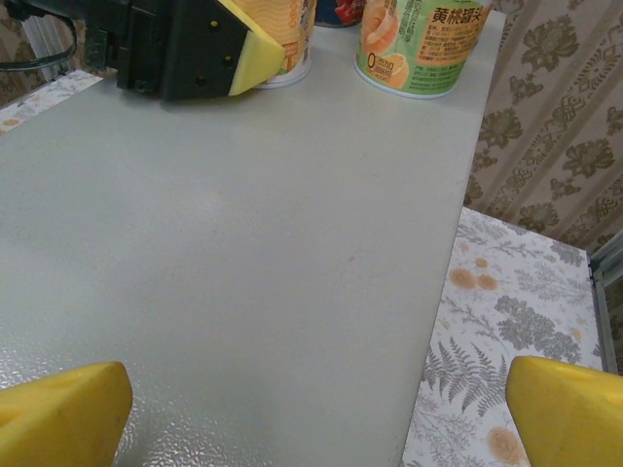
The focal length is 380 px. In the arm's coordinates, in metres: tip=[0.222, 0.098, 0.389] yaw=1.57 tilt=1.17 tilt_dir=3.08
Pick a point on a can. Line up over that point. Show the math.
Can: pixel (416, 43)
Spot straight below the gripper: (306, 412)
Error right in the image ≈ 0.061 m
Error up in the image ≈ 0.194 m
Image right, in the arm's axes = (cos(yaw), sin(yaw)) = (cos(1.57), sin(1.57)) = (0.001, 1.000)
Image up, in the arm's axes = (-sin(yaw), cos(yaw)) = (-1.000, 0.001)
Move = error right · image right + error up · image up = 0.061 · (0.001, 1.000) + 0.194 · (-1.000, 0.001) = (-0.194, 0.061) m
New position = tip + move = (0.222, 0.098) + (-0.194, 0.061) = (0.028, 0.159) m
Distance to move = √((-0.194)² + 0.061²) = 0.203 m
Lined up already (within 0.02 m)? 0.203 ≥ 0.02, so no
